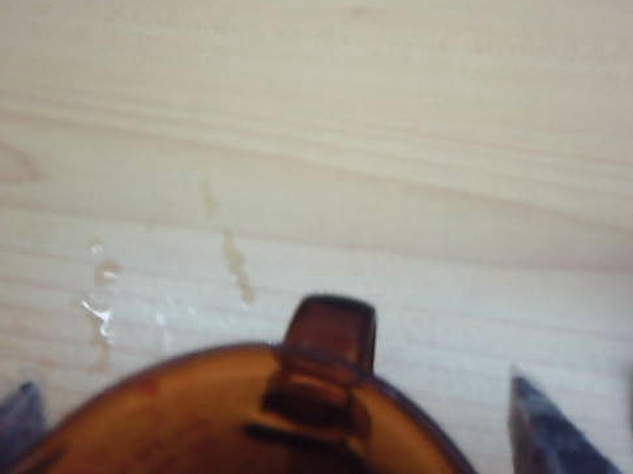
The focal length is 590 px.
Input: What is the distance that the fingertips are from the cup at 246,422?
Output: Around 1.6 cm, I'd say.
